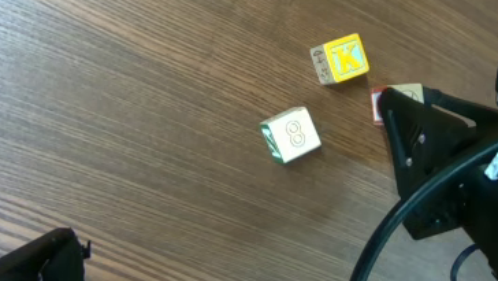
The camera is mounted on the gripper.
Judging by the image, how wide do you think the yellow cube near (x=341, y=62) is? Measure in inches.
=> Roughly 1.5 in
